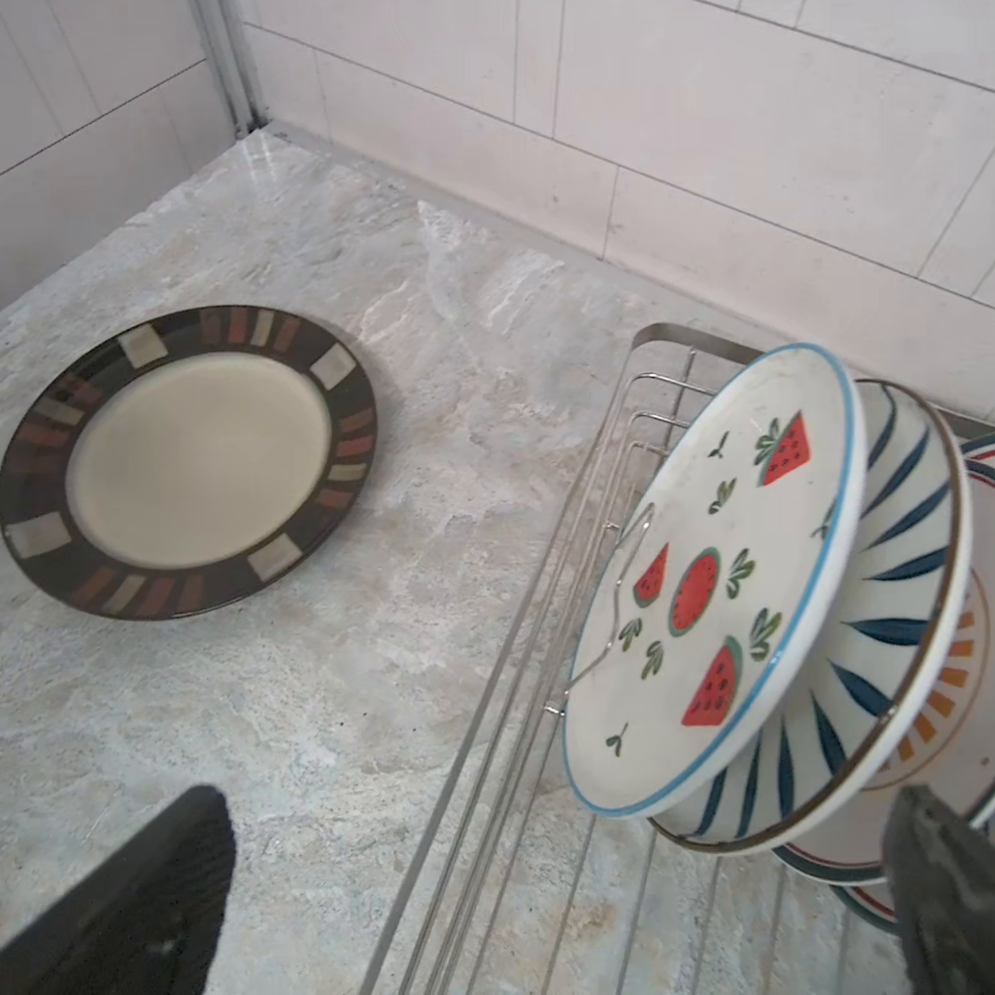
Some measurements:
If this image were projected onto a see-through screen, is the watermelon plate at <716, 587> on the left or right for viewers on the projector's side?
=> right
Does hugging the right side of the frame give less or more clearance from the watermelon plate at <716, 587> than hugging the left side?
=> less
